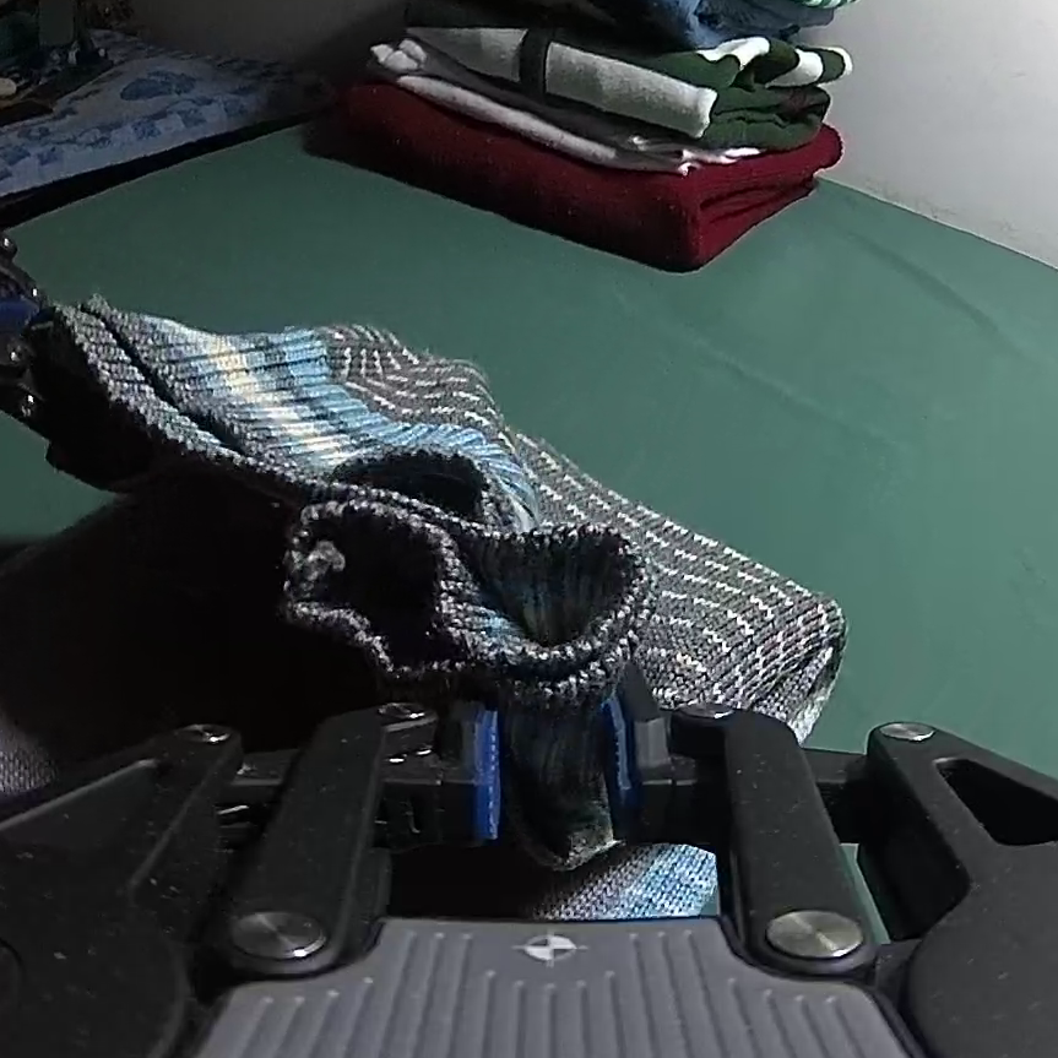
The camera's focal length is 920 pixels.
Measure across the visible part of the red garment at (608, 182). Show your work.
Real size: about 26.2 cm
Endpoints: (385, 161), (792, 201)
Apparent size = sqrt((792 - 385)^2 + (201 - 161)^2) = 409 px
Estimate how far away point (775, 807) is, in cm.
7.5
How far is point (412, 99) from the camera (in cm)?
53.8
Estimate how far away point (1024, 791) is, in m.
0.07
